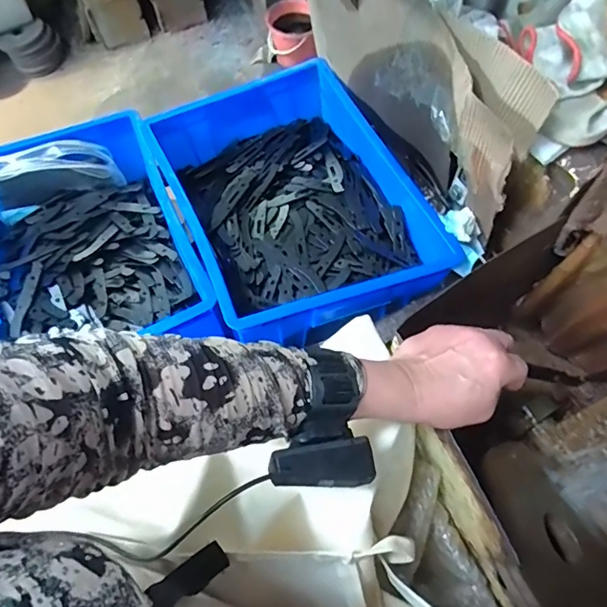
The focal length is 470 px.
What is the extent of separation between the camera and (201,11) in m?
2.048

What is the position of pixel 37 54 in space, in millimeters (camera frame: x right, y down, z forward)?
(-1071, -1006, 1895)

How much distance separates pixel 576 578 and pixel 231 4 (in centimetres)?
234.3

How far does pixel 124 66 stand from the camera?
2.045 meters

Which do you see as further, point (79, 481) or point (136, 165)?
point (136, 165)

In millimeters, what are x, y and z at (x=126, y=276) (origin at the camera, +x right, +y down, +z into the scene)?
(-259, -40, 690)

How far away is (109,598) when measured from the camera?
0.632 ft

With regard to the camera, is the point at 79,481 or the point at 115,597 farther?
the point at 79,481

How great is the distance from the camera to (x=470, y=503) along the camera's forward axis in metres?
0.400

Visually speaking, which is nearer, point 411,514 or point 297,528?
point 297,528

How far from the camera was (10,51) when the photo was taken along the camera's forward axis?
6.043ft

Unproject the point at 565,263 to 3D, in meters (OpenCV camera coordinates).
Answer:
(0.270, -0.041, 0.484)

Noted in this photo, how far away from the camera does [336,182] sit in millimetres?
709

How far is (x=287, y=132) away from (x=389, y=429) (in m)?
0.554

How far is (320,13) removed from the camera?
0.661m

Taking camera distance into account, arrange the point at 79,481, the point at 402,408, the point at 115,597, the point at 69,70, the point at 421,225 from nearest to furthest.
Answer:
the point at 115,597 < the point at 79,481 < the point at 402,408 < the point at 421,225 < the point at 69,70

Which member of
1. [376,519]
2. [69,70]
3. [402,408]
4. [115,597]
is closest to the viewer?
[115,597]

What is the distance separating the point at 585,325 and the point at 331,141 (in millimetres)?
465

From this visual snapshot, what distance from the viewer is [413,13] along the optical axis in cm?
51.7

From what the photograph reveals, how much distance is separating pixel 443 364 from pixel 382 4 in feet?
1.412

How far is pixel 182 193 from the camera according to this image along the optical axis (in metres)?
0.648

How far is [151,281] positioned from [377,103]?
1.379 ft

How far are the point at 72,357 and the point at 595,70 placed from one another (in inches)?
19.69
